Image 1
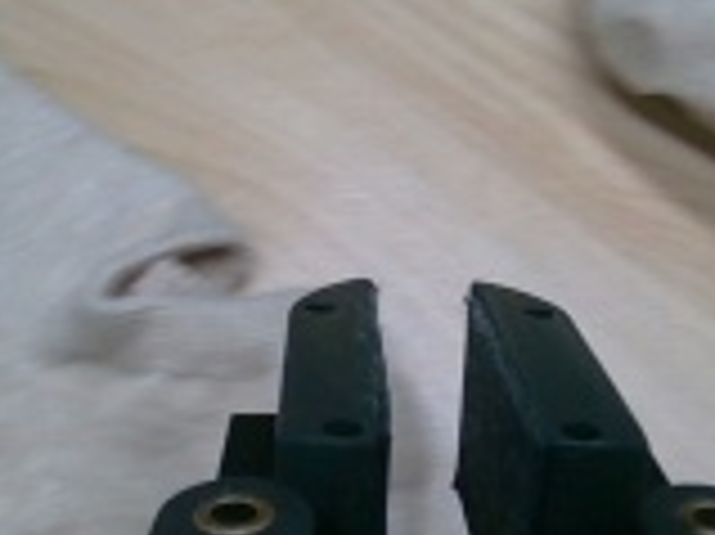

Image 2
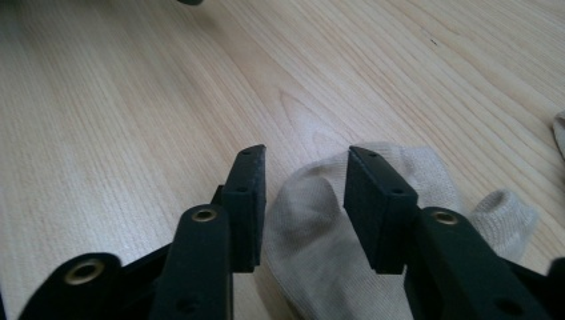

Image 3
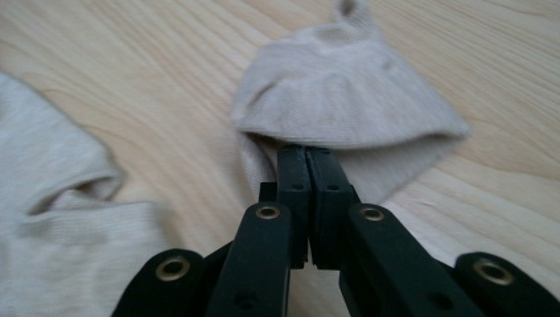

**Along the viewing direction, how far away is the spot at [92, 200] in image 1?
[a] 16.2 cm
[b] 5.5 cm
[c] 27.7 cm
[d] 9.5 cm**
[a]

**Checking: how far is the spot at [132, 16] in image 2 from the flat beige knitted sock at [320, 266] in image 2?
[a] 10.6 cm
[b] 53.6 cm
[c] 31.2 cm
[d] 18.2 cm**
[d]

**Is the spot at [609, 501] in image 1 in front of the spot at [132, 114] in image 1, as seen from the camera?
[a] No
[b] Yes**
[b]

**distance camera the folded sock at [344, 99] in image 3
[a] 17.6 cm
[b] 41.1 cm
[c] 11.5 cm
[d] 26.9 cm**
[c]

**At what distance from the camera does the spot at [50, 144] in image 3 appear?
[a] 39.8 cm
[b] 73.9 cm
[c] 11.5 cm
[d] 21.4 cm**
[c]

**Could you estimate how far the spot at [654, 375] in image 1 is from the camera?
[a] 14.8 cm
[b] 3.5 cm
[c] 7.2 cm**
[a]

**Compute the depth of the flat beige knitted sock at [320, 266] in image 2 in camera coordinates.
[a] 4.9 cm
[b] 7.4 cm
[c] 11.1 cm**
[c]

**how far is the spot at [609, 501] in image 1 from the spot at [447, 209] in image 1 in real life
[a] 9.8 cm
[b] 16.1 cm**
[a]

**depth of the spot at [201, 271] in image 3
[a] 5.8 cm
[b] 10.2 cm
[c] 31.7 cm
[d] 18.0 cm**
[a]

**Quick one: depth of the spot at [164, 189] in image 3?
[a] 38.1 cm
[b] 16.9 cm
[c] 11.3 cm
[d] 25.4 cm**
[c]

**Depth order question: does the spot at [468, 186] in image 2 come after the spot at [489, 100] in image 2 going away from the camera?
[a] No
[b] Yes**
[a]

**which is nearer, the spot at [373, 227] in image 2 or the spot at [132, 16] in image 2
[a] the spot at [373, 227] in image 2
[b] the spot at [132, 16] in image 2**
[a]

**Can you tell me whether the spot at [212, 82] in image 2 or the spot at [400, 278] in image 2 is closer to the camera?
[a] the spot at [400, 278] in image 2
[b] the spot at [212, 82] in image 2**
[a]

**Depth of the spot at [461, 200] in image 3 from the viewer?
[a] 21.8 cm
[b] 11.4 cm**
[b]

